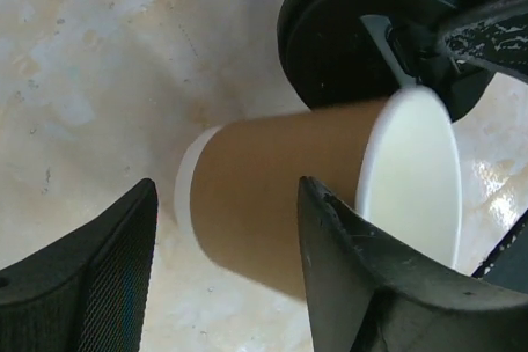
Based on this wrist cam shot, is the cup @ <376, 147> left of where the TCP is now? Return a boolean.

false

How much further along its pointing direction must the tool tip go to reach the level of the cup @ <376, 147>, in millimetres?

8

